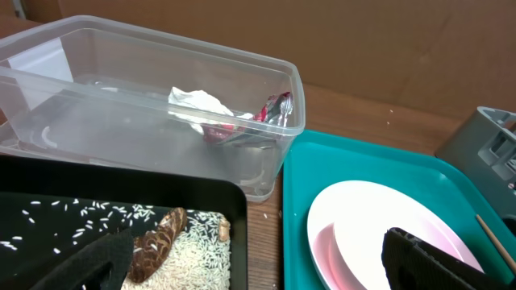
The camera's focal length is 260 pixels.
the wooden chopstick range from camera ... 28.4 centimetres
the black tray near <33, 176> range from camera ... 23.9 centimetres
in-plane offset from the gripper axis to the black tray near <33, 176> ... Left by 20.7 centimetres; down by 5.9 centimetres
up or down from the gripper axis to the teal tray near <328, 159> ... Down
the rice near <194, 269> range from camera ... 22.5 centimetres
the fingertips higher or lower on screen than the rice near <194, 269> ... Higher
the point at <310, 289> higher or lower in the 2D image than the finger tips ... Lower
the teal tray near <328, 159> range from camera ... 39.4 centimetres
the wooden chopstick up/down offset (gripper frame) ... Down by 15.6 centimetres
